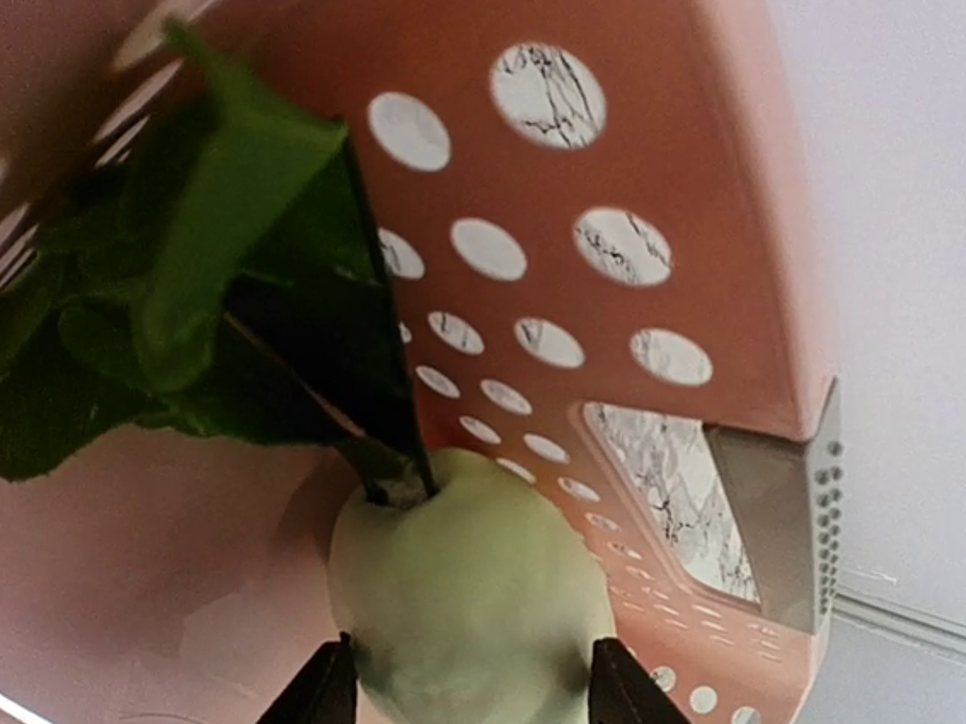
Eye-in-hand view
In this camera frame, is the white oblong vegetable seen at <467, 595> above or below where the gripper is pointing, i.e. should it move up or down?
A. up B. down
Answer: A
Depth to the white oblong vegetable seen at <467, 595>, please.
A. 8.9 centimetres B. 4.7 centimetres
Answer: A
